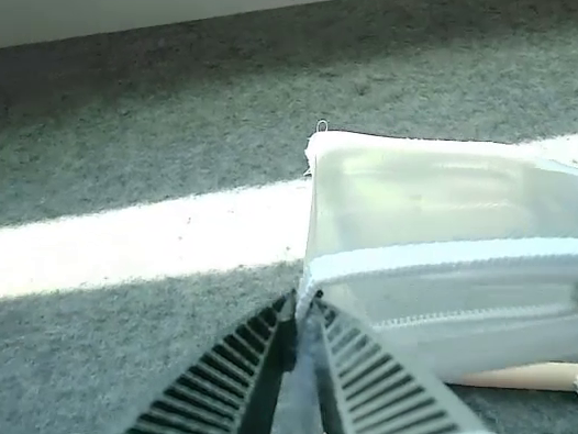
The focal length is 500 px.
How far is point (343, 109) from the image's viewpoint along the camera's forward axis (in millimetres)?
366

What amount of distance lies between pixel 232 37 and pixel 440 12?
0.185 metres

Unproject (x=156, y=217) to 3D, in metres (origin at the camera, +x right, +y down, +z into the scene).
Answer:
(-0.082, 0.000, 0.313)

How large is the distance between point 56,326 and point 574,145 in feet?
1.089

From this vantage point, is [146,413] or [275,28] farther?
[275,28]

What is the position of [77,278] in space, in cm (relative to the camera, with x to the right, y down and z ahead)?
(-12.0, 3.5, 28.8)

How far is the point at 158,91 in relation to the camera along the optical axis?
0.398 metres

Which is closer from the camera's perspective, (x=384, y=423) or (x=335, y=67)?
(x=384, y=423)

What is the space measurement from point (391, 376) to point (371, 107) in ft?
0.972

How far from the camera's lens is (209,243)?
0.296 metres

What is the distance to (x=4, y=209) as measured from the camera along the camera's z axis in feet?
1.075

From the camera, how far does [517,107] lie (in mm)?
350

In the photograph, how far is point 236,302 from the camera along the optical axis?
26.7 cm

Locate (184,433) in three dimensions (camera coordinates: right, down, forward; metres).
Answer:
(-0.018, 0.038, 0.087)

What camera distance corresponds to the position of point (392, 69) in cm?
39.2

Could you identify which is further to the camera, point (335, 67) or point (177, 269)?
point (335, 67)

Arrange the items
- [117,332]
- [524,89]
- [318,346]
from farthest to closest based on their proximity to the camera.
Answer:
[524,89] > [117,332] > [318,346]

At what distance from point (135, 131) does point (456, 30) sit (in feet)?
0.908

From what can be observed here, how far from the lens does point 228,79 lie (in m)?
0.402

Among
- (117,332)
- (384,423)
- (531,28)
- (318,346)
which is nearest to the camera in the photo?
(384,423)

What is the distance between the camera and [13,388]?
24.8cm

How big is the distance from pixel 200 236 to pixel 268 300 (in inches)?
2.47

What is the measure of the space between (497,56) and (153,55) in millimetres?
284
